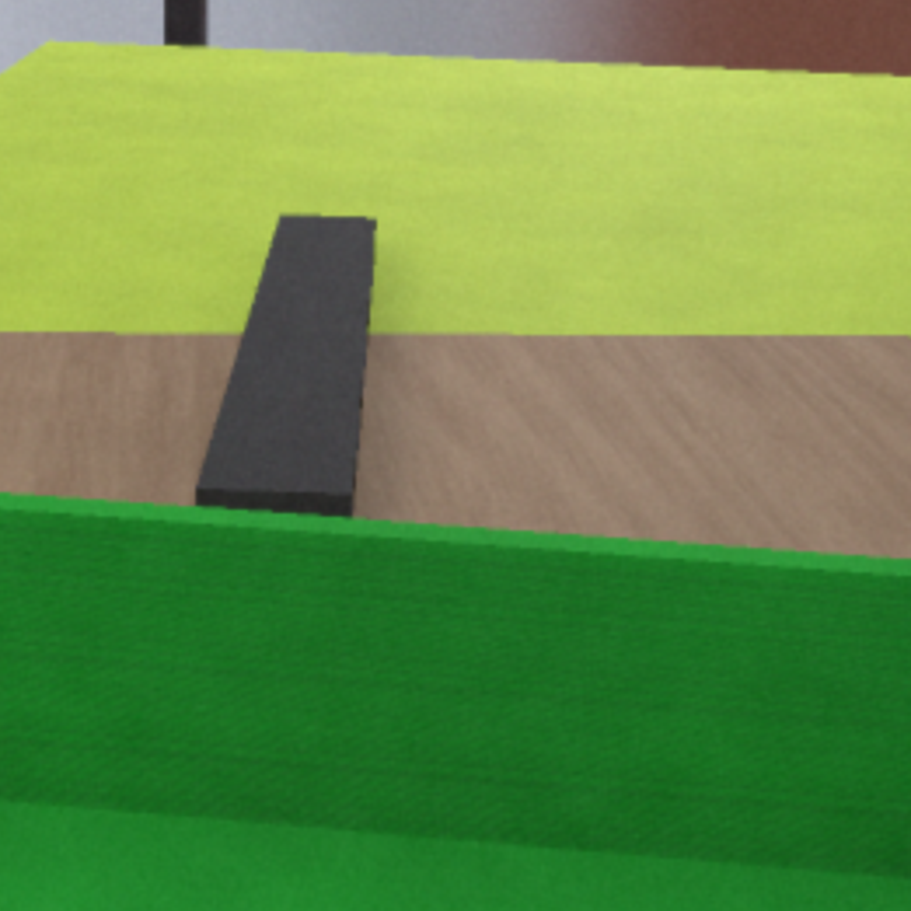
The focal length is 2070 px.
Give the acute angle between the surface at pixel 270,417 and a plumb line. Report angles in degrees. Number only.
90
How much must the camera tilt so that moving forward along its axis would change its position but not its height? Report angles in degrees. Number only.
18
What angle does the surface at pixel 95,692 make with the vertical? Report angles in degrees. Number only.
0
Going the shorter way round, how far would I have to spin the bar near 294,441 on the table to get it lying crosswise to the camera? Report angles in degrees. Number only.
89
